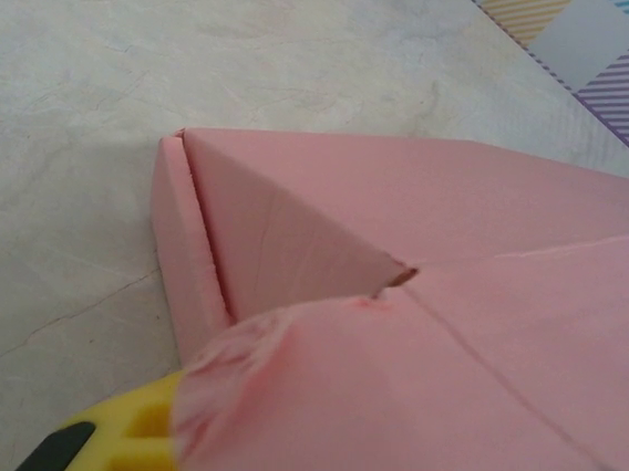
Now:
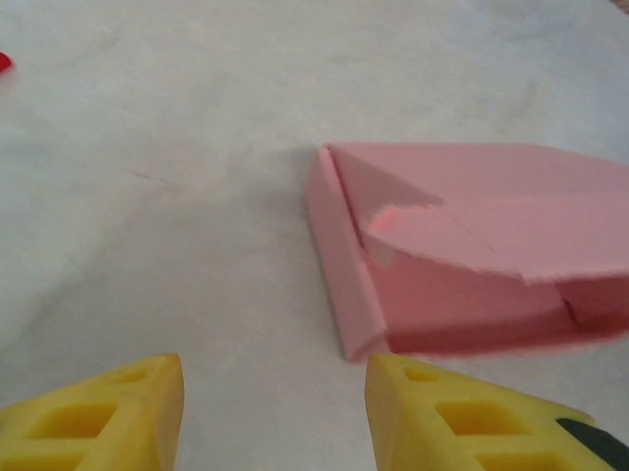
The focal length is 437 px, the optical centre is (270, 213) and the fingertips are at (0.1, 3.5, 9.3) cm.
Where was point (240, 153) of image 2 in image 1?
[52, 147]
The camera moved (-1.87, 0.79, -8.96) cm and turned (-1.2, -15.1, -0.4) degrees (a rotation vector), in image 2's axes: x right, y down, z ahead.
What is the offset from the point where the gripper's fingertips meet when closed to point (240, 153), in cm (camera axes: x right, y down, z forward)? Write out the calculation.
Same point in image 1: (52, 147)
Lens distortion: small
With the camera's turn undone = (52, 147) rotated by (1.2, 15.1, 0.4) degrees = (182, 143)
Shift in x = 182 - 240 = -58 px
Pixels from centre = 182 - 270 = -88 px
Depth = (focal length · move right - pixels from centre · move ahead) / shift = (437 · (-1.87) - (-88) · (-8.96)) / (-58) = (-817.19 - 788.48) / (-58) = -1605.67 / (-58) = 27.7 cm
Right of the camera = (x - centre x) · depth / focal length = (240 - 270) · 27.7 / 437 = -1.9 cm
Down from the camera = (y - centre y) · depth / focal length = (153 - 213) · 27.7 / 437 = -3.8 cm
Offset = (right, down, depth) - fingertips = (-1.9, -3.8, 27.7) - (0.1, 3.5, 9.3) = (-2.0, -7.3, 18.4) cm
Would the fingertips close on that exact spot? no
